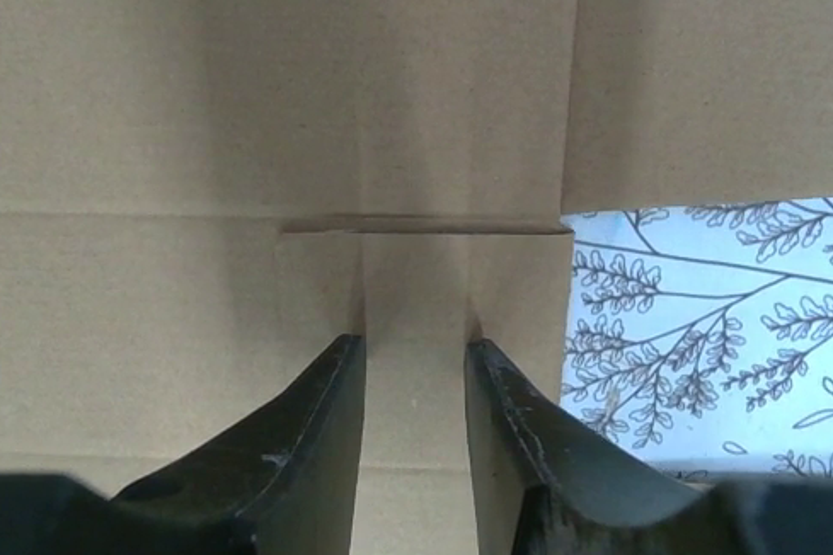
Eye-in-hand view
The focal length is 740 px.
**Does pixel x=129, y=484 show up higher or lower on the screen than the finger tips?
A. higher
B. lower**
B

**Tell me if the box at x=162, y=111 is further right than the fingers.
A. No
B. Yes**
A

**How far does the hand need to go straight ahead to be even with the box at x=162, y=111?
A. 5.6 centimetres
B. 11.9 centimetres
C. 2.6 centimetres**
C

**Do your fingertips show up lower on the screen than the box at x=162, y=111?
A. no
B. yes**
B

